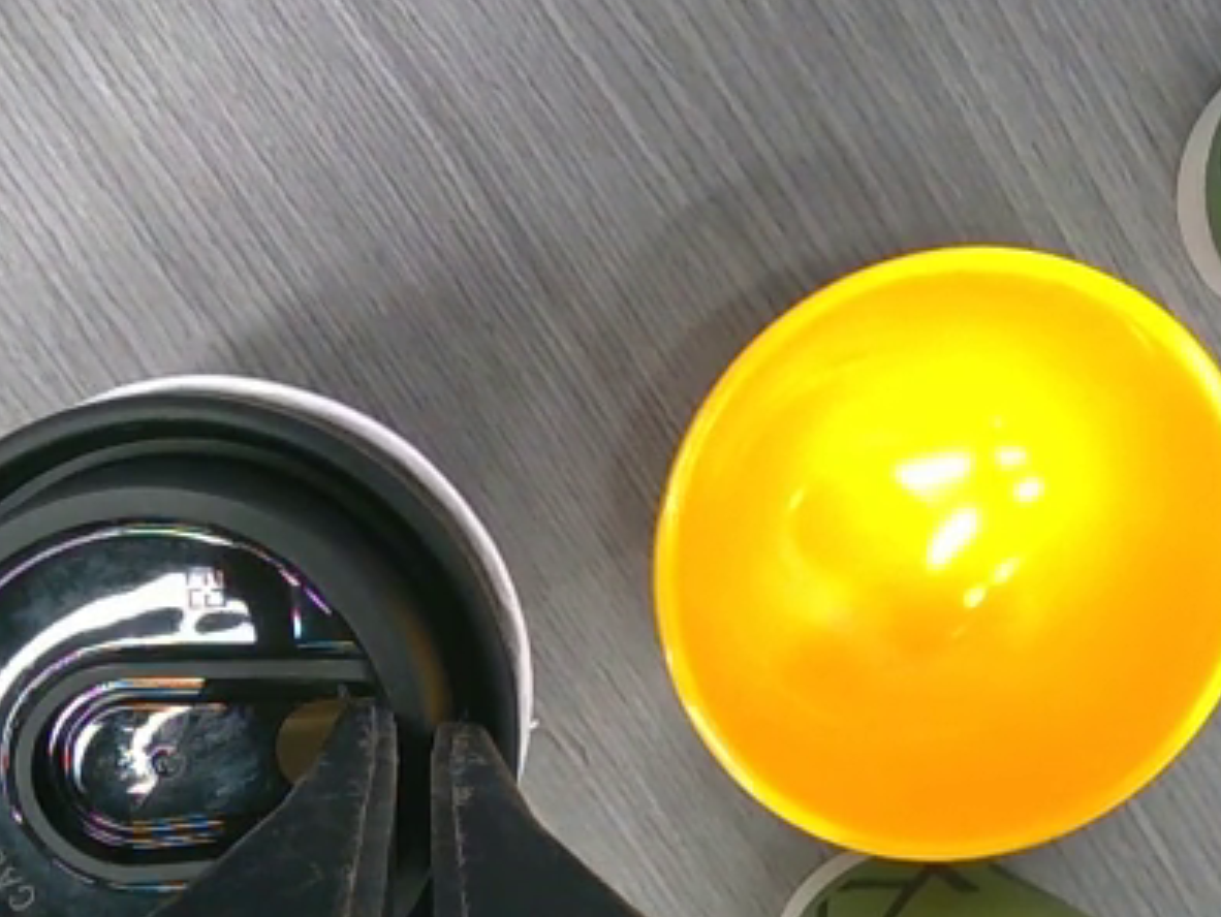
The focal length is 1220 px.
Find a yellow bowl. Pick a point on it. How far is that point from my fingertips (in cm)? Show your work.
Where the fingertips would meet: pixel (412, 752), depth ~ 14.9 cm
Yellow bowl: pixel (959, 574), depth ~ 25.4 cm
Forward = object depth - fingertip depth = 25.4 - 14.9 = 10.5 cm
Right of the fingertips ~ 11.3 cm
Down from the fingertips ~ -2.5 cm
Total distance = sqrt(forward**2 + right**2 + down**2) = sqrt(10.5**2 + 11.3**2 + (-2.5)**2) = 15.6 cm
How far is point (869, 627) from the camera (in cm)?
25.5
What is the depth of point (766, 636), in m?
0.248
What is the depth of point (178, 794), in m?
0.147
